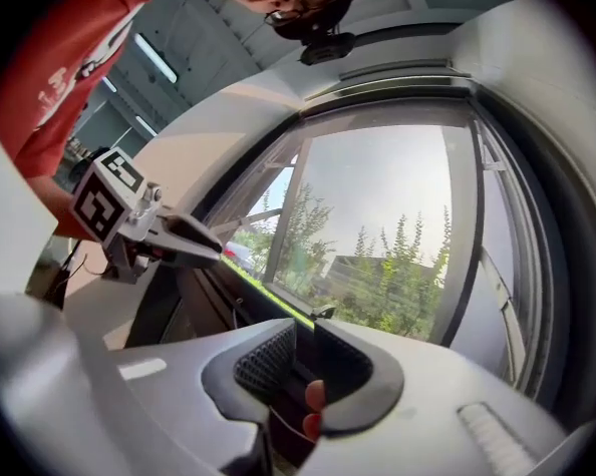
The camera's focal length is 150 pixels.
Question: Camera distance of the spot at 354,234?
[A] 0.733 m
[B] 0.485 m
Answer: [B] 0.485 m

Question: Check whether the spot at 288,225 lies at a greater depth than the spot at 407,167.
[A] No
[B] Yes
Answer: [B] Yes

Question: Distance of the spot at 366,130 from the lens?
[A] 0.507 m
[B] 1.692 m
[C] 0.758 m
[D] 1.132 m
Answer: [A] 0.507 m

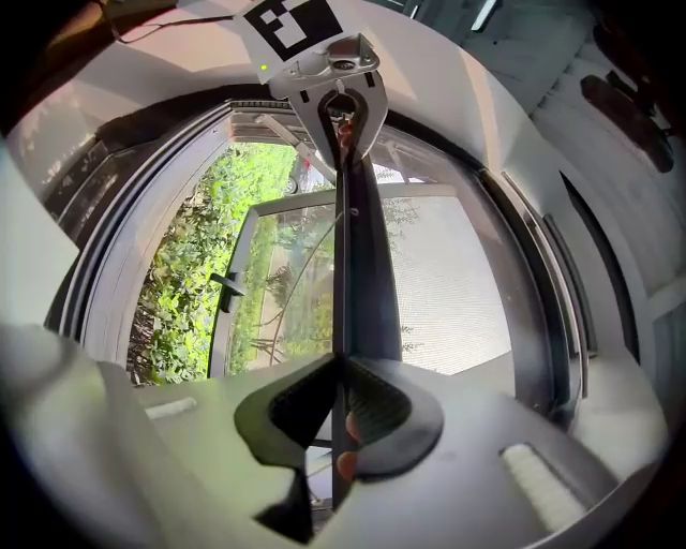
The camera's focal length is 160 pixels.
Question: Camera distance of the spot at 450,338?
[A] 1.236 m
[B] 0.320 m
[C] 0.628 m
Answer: [B] 0.320 m

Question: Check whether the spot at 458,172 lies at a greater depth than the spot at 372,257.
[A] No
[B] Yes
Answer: [B] Yes

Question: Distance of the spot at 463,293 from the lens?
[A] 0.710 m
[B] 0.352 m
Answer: [B] 0.352 m

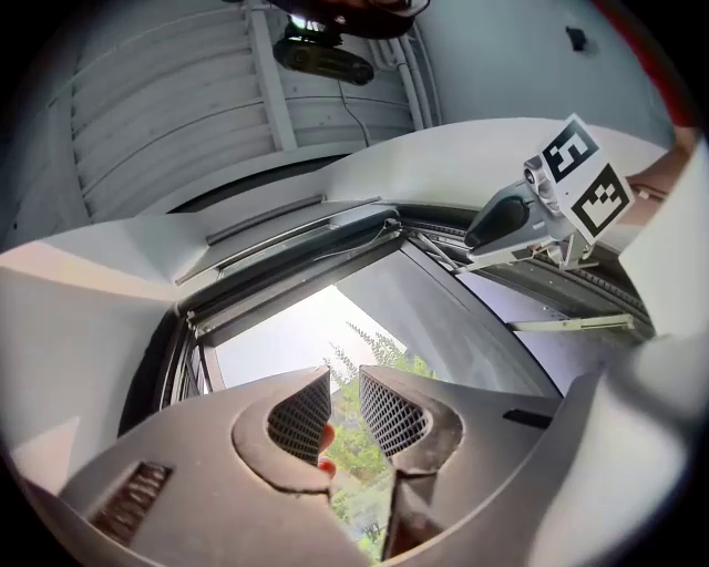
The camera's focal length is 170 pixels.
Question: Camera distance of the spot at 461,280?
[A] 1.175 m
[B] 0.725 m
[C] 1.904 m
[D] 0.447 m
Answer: [D] 0.447 m

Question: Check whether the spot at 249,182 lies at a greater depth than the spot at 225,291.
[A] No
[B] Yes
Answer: [B] Yes

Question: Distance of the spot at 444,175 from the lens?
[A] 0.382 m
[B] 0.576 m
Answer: [A] 0.382 m

